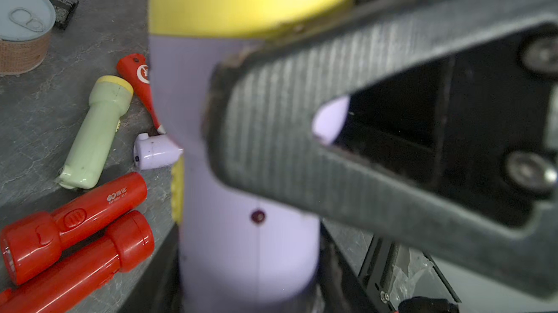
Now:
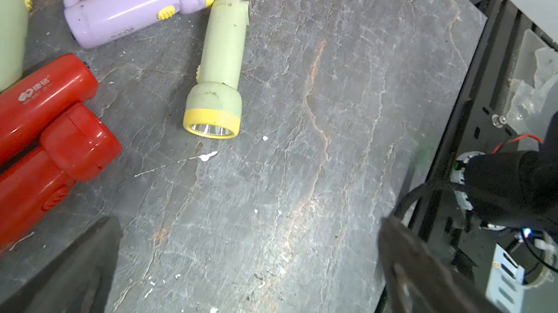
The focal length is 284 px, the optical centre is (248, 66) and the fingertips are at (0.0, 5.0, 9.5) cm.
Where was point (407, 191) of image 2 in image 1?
out of view
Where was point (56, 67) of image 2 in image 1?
[130, 180]
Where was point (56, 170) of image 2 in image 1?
[116, 256]
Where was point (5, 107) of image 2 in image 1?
[96, 201]
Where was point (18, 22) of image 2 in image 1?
[108, 141]
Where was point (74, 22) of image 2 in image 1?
[145, 151]
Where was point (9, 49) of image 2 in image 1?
[100, 158]
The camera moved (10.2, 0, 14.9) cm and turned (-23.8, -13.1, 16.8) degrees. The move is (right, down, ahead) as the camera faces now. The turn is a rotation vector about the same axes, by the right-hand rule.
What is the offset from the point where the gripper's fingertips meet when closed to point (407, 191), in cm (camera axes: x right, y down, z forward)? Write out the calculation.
In image 1: out of view, so can't triangulate
Depth by eye: about 28.7 cm
Right of the camera: about 16.0 cm
Down from the camera: about 11.9 cm
From the fingertips = (right, down, depth) - fingertips = (16.0, 11.9, 28.7) - (0.0, 5.0, 9.5) = (16.0, 6.9, 19.2) cm
Would the fingertips close on that exact spot? no
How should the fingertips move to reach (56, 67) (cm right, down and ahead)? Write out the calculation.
In image 1: (130, 180)
Lens distortion: small
Corrected for the turn = (130, 180) rotated by (23.8, 13.1, -16.8) degrees = (223, 71)
Parallax in x = 223 - 56 = 167 px
Pixels from centre = 223 - 248 = -25 px
Depth = (focal length * move right - pixels from centre * move ahead) / parallax = (284 * 10.2 - (-25) * 14.9) / 167 = (2896.8 - (-372.5)) / 167 = 3269.3 / 167 = 19.6 cm
Right of the camera = (x - centre x) * depth / focal length = (56 - 248) * 19.6 / 284 = -13.3 cm
Down from the camera = (y - centre y) * depth / focal length = (67 - 66) * 19.6 / 284 = 0.1 cm
From the fingertips = (right, down, depth) - fingertips = (-13.3, 0.1, 19.6) - (0.0, 5.0, 9.5) = (-13.3, -4.9, 10.1) cm
Would the fingertips close on that exact spot? no
